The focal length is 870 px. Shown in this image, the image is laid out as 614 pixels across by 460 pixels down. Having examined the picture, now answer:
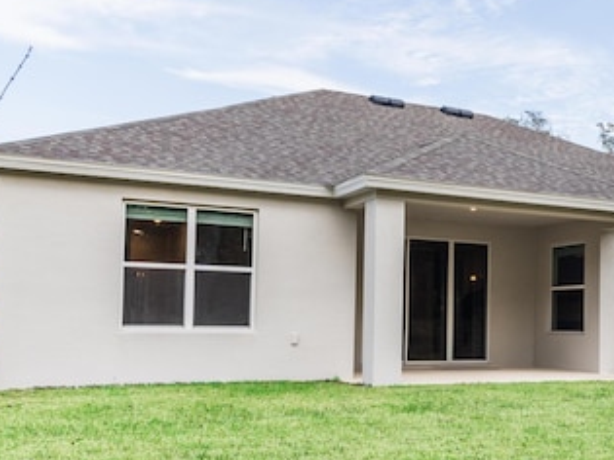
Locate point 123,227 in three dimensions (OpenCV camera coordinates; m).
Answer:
(-2.34, -0.05, 11.60)

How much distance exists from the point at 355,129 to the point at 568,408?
753cm

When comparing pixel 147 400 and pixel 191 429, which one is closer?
pixel 191 429

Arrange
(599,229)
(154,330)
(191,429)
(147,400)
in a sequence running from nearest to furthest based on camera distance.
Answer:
(191,429)
(147,400)
(154,330)
(599,229)

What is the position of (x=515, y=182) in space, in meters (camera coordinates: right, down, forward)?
(3.03, -0.69, 12.39)

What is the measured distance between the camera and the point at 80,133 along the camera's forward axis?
12192 millimetres

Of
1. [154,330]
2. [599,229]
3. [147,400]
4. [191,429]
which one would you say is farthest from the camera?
[599,229]

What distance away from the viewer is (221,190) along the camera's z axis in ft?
38.8

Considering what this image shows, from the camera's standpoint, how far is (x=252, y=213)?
12147 mm

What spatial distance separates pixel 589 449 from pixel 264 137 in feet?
27.3

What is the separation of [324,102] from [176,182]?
19.4ft

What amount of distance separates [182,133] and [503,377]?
600 cm

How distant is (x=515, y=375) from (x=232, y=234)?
4.89 metres

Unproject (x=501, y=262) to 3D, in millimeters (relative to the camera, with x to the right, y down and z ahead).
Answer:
(3462, 574, 15205)

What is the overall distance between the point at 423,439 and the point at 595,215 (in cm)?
675

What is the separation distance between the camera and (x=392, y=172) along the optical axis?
11519 millimetres

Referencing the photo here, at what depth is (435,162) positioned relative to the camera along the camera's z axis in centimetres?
1247

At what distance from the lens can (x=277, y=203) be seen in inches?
482

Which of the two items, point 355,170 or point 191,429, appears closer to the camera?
point 191,429

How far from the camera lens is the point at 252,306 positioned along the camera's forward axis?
12.1 metres

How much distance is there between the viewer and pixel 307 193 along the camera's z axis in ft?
40.2

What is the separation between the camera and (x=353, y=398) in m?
9.99
